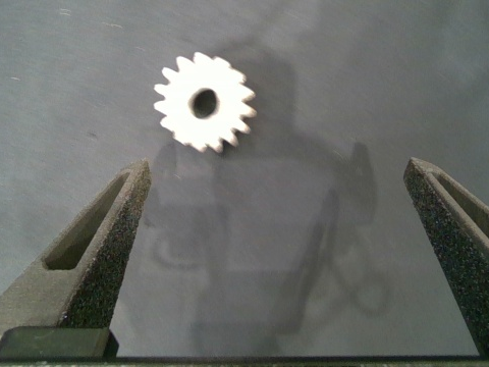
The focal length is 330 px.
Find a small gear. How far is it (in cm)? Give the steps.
Location: (205, 108)
Edge pixels: (185, 144), (224, 61)
Apparent span = √((224 − 185)² + (144 − 61)²) = 92 px
Actual span ≈ 4.1 cm
Distance = focal length × actual span / apparent span = 330 × 4.1 / 92 = 14.7 cm
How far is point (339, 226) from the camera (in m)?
0.195
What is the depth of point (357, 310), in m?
0.213
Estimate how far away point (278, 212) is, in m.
0.192
